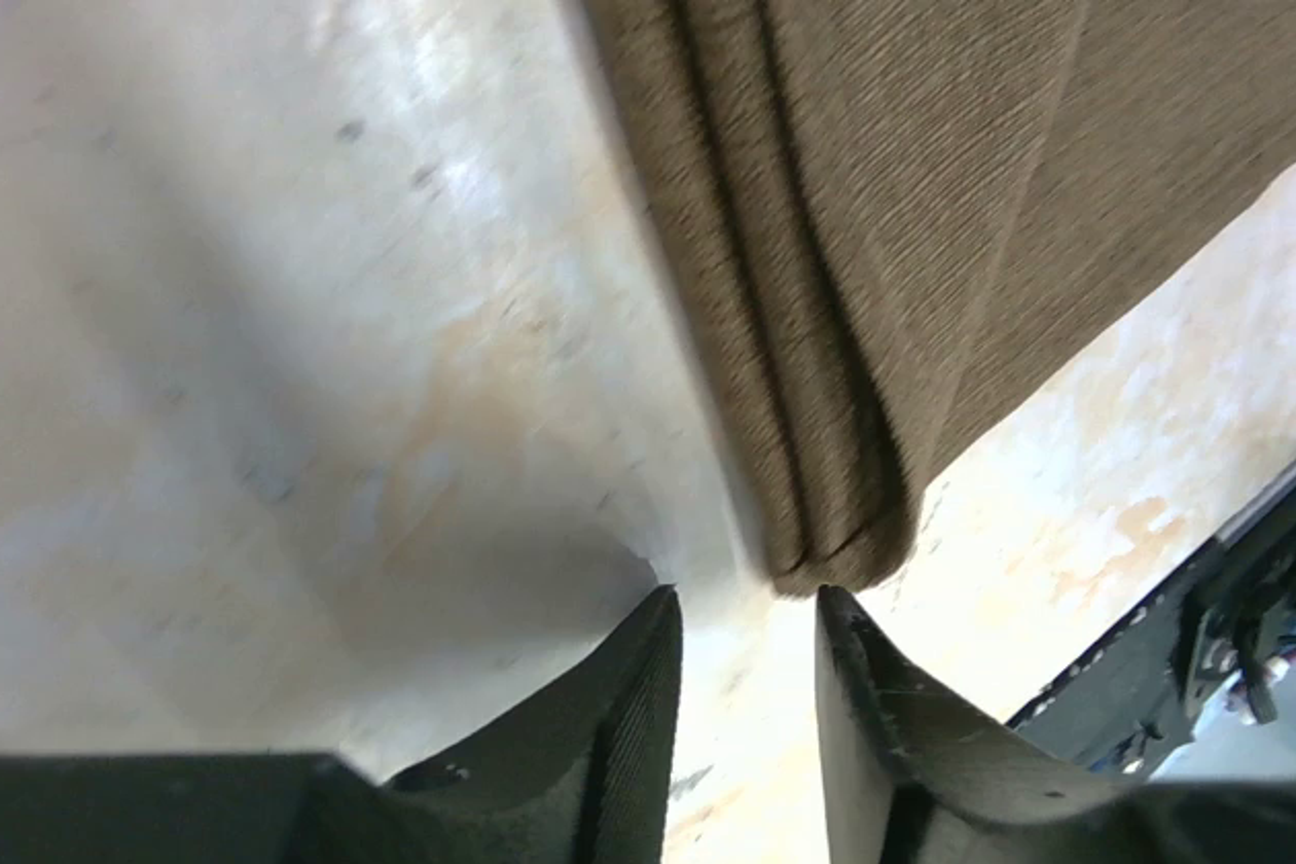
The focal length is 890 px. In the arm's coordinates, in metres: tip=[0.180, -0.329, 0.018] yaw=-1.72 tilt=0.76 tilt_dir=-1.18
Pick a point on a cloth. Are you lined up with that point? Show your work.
Cloth: at (937, 173)
Going straight down, the gripper lands at: (706, 582)
Offset right in the picture ≈ 0.041 m
Offset up in the picture ≈ 0.065 m
Picture right, in the arm's axes = (cos(yaw), sin(yaw)) = (cos(-1.72), sin(-1.72)) = (-0.149, -0.989)
Picture up, in the arm's axes = (-sin(yaw), cos(yaw)) = (0.989, -0.149)
Move = offset right × picture right + offset up × picture up = 0.041 × (-0.149, -0.989) + 0.065 × (0.989, -0.149) = (0.058, -0.050) m
Goal = tip + move = (0.180, -0.329) + (0.058, -0.050) = (0.238, -0.379) m
Length of the move = √(0.058² + (-0.050)²) = 0.077 m
Lined up (within 0.02 m)? 0.077 ≥ 0.02, so no
